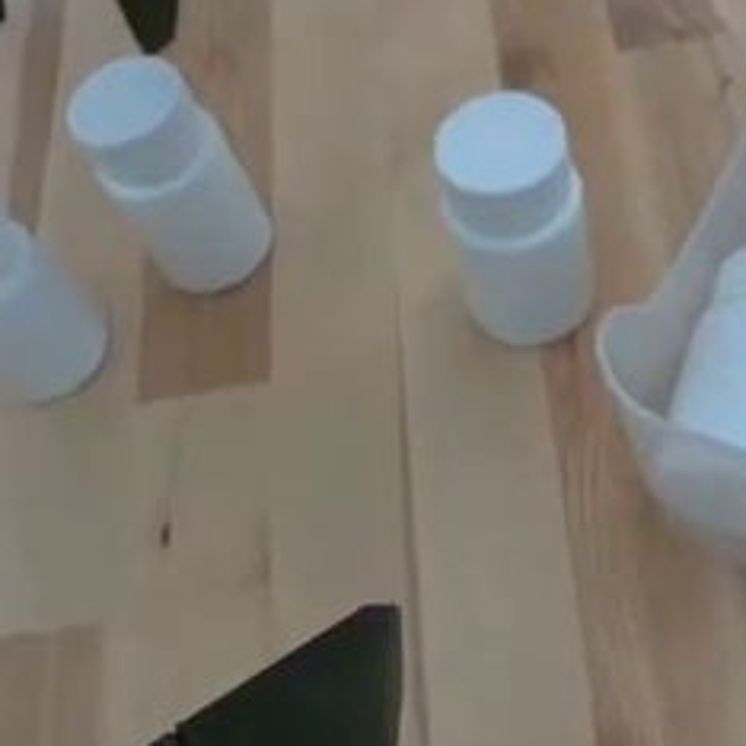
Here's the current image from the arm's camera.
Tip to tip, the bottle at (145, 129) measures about 3 inches.
